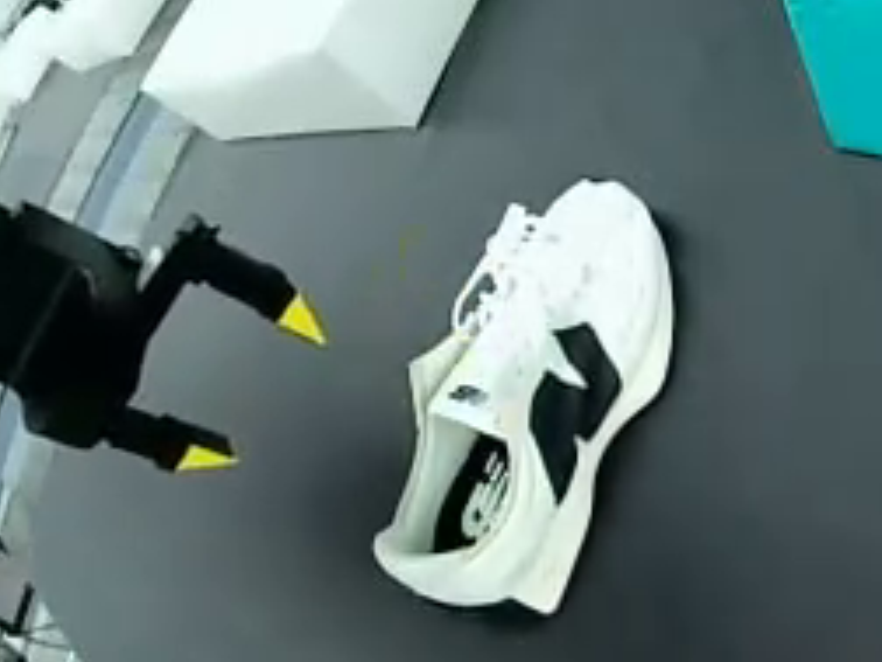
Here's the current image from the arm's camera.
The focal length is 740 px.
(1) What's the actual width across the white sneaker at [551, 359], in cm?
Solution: About 12.0 cm.
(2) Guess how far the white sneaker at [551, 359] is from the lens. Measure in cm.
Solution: About 41.0 cm.
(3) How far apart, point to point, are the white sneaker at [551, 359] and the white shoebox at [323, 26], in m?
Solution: About 0.378 m.
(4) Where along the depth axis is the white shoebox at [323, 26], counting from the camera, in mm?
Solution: About 552 mm.
